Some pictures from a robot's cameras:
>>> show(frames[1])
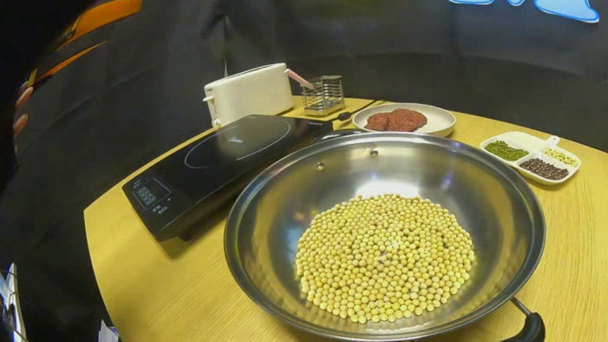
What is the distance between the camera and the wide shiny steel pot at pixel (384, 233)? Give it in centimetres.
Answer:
26.2
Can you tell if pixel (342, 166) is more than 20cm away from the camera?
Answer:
Yes.
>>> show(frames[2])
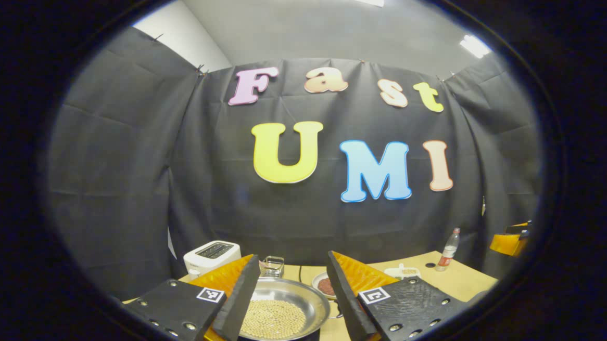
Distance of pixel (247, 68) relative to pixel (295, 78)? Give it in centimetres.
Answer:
42.1
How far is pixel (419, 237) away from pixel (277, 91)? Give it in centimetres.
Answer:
127.8
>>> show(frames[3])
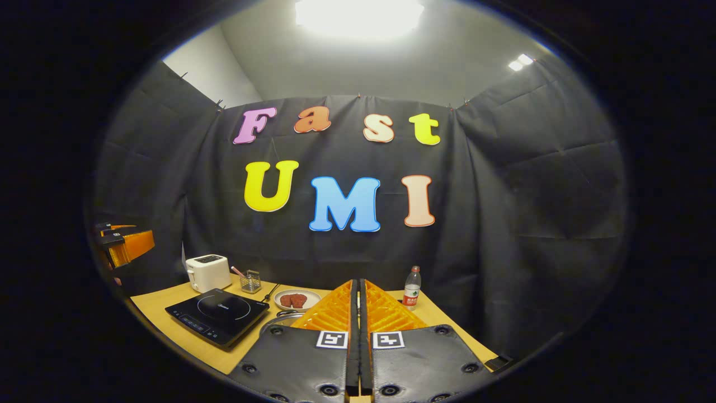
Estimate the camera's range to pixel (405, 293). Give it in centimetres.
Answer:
62.6
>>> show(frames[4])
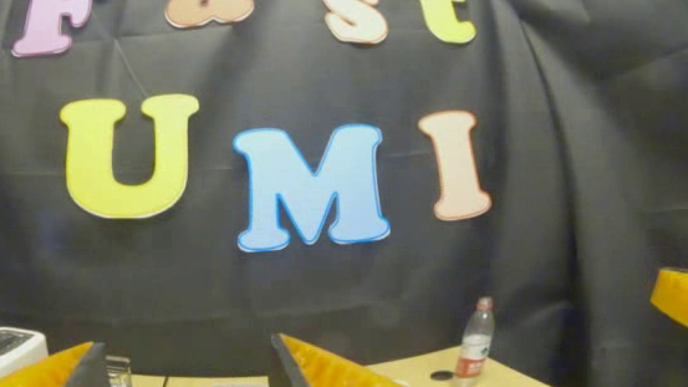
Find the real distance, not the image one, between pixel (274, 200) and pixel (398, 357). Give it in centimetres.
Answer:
61.7
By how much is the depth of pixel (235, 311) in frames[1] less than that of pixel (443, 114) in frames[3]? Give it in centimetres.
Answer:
84.0
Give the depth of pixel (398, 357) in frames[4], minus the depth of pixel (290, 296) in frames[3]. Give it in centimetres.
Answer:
40.7
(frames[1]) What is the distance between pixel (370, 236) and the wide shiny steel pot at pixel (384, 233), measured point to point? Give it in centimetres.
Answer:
1.4
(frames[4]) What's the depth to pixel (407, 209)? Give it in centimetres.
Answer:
109.4
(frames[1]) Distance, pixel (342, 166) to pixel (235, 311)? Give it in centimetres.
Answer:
21.9
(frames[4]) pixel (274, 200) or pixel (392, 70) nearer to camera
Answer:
pixel (274, 200)
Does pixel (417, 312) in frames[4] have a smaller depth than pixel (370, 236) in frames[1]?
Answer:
No.
